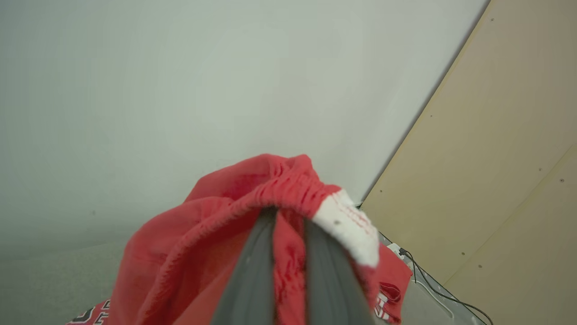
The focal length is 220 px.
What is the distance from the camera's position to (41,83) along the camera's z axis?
0.278 m

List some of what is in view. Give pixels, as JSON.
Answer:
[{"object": "wooden panel", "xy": [496, 158]}]

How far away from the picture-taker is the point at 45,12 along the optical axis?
9.66 inches

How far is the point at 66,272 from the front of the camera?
0.232 m
